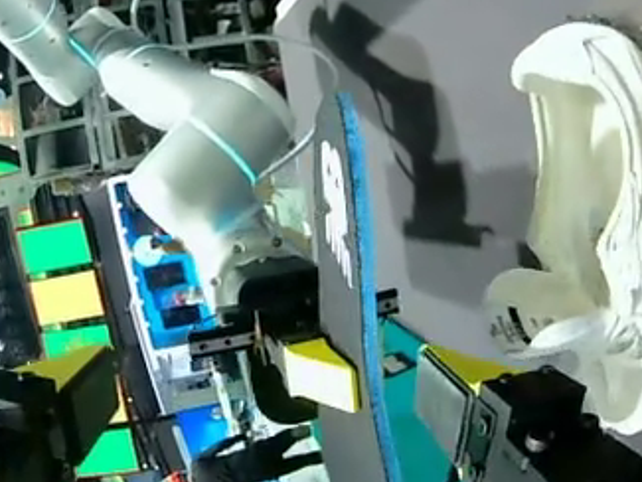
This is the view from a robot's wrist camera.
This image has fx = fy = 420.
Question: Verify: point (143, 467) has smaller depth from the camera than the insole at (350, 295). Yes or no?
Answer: No

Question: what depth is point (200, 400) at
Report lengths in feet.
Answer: 21.3

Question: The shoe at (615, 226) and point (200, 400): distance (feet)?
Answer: 23.6

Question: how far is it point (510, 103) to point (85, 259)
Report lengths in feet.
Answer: 22.4

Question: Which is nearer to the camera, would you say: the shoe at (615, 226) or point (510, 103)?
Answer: shoe at (615, 226)

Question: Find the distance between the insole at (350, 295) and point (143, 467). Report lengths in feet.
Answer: 25.1

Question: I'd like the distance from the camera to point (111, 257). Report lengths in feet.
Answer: 20.0

